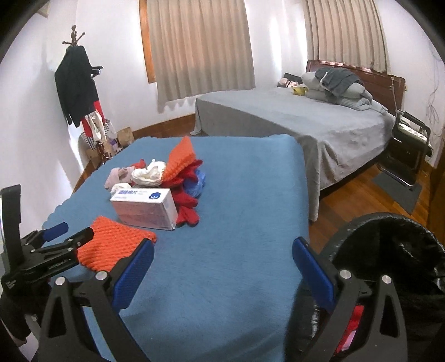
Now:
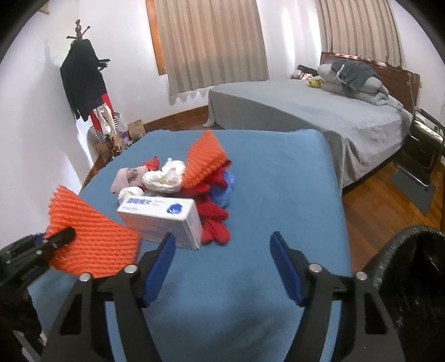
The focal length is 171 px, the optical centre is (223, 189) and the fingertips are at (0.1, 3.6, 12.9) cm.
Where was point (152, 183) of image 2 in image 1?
[139, 178]
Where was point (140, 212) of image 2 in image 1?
[129, 199]
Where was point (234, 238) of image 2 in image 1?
[203, 221]
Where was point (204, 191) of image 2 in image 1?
[178, 183]
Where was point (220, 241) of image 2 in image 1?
[191, 223]
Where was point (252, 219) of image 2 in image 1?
[218, 207]
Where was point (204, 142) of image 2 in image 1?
[181, 146]
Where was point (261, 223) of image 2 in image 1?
[226, 210]
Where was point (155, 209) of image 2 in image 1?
[140, 197]
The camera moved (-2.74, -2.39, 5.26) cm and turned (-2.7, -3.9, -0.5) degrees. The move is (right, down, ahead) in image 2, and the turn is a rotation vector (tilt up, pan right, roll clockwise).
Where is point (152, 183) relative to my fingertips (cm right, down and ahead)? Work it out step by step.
Match in image 1: (139, 178)
Lens distortion: too large to triangulate
Estimated depth: about 21.8 cm
Right of the camera: about -9.5 cm
Down from the camera: about -0.9 cm
From the fingertips = (right, down, depth) - fingertips = (-9.5, -0.9, 21.8) - (0.1, 3.6, 12.9) = (-9.6, -4.5, 8.9) cm
Between the fingers? no
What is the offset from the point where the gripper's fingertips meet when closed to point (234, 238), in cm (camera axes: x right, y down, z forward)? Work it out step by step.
Match in image 1: (203, 221)
Lens distortion: small
Without the rotation = (203, 221) rotated by (2.7, 3.9, 0.5) degrees = (215, 212)
Parallax in y = 212 - 238 = -26 px
Pixels from centre = 212 - 189 = 23 px
Depth = (focal length * move down - pixels from centre * move ahead) / parallax = (171 * (-2.39) - 23 * 5.26) / (-26) = (-408.69 - 120.98) / (-26) = -529.67 / (-26) = 20.4 cm
Right of the camera: about 1.4 cm
Down from the camera: about 6.0 cm
From the fingertips = (right, down, depth) - fingertips = (1.4, 6.0, 20.4) - (0.1, 3.6, 12.9) = (1.3, 2.4, 7.5) cm
Between the fingers? no
